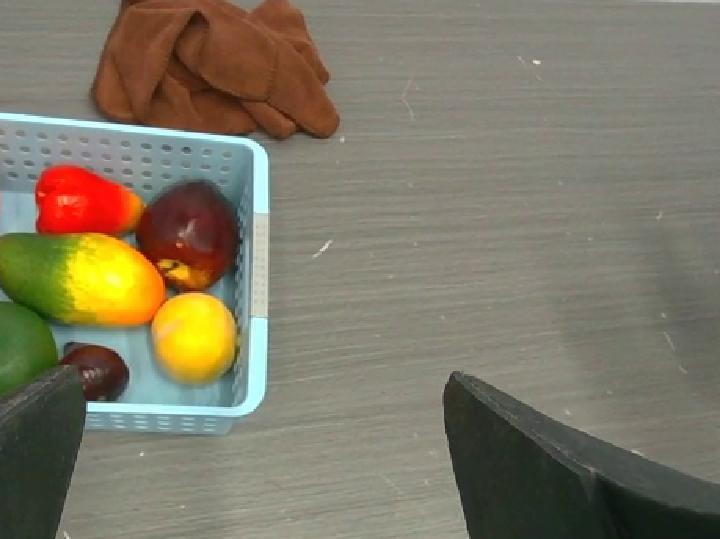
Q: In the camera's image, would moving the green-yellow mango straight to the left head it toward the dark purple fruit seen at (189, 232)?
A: No.
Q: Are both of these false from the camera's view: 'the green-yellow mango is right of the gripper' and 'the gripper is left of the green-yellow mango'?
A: Yes.
